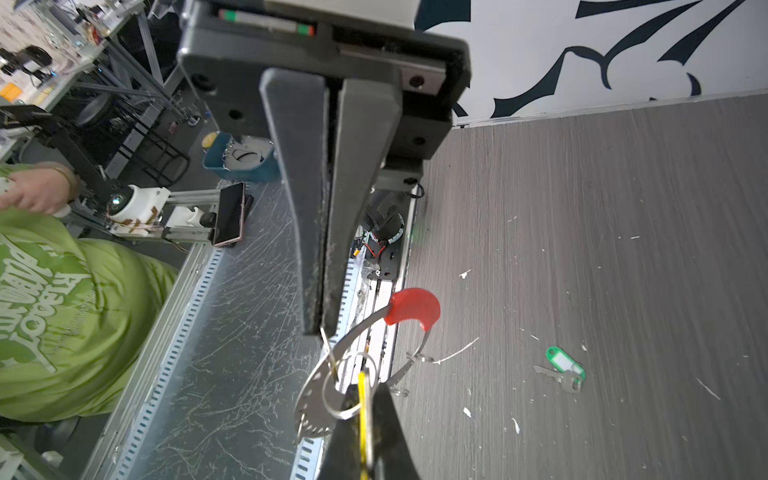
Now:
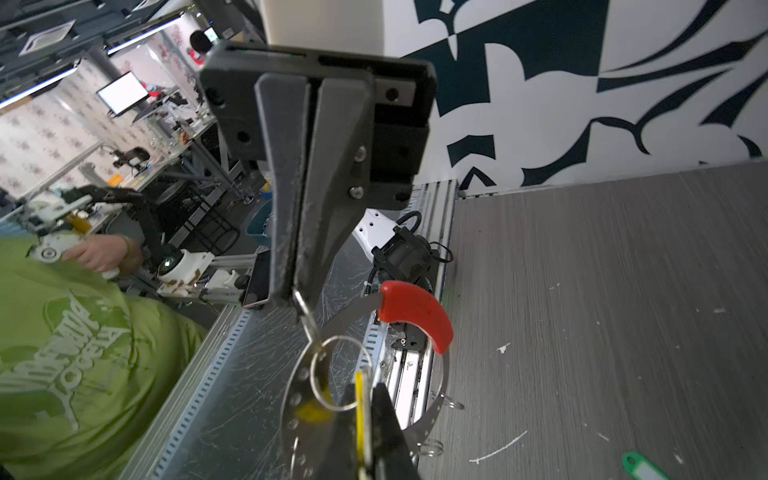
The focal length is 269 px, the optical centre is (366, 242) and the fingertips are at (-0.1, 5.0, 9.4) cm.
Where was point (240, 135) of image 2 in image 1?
[232, 113]
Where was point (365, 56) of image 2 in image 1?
[389, 28]
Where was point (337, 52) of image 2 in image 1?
[355, 18]
